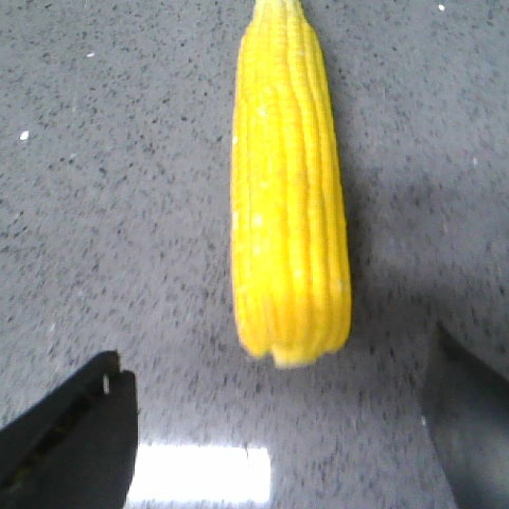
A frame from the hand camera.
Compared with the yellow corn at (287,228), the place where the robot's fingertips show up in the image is lower.
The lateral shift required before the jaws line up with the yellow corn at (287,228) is 0.2 inches to the right.
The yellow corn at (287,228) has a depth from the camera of 8.5 inches.
